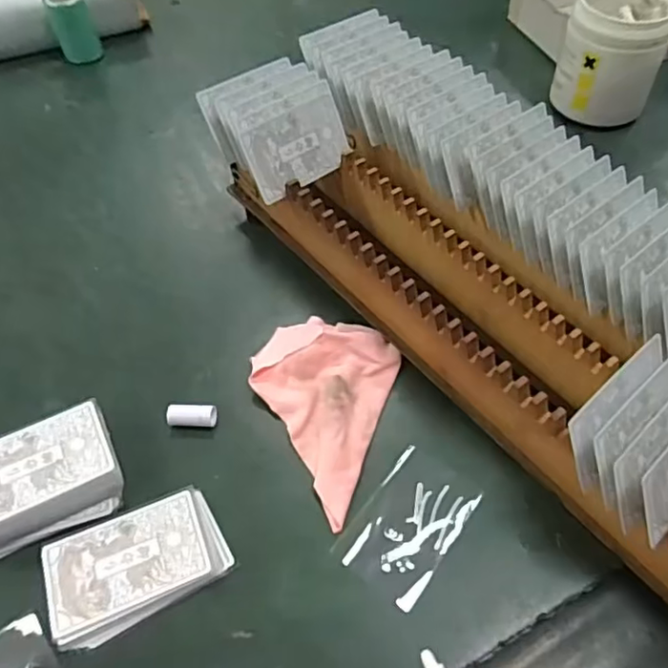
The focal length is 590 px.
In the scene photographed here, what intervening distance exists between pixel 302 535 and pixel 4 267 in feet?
1.090

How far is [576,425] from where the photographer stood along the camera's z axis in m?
0.292

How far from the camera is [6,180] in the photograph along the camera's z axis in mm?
568

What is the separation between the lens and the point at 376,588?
33.2 centimetres

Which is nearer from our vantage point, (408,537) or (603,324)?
(408,537)

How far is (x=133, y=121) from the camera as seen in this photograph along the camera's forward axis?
0.622 m

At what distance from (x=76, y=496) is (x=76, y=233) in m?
0.247

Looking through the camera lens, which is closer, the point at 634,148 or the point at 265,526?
the point at 265,526

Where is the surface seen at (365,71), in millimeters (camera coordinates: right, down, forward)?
(25, -206, 471)

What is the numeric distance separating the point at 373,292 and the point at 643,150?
0.358m

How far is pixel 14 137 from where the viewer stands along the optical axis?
24.05 inches

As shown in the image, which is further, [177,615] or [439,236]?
[439,236]

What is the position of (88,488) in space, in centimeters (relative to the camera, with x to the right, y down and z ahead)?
(-14.4, 9.1, 35.9)

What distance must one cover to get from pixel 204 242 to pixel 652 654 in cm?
42.6

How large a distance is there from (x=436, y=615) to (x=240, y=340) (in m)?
0.231

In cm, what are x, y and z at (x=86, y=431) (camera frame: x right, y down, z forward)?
(-15.0, 6.0, 37.3)

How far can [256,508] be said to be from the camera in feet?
1.199

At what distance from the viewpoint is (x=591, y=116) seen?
1.907 feet

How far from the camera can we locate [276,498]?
368mm

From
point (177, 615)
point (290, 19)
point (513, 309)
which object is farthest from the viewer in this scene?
point (290, 19)

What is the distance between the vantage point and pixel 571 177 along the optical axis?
39.6 cm

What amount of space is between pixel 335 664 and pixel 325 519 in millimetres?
79

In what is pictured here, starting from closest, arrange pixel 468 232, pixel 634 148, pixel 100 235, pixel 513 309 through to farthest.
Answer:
pixel 513 309 < pixel 468 232 < pixel 100 235 < pixel 634 148
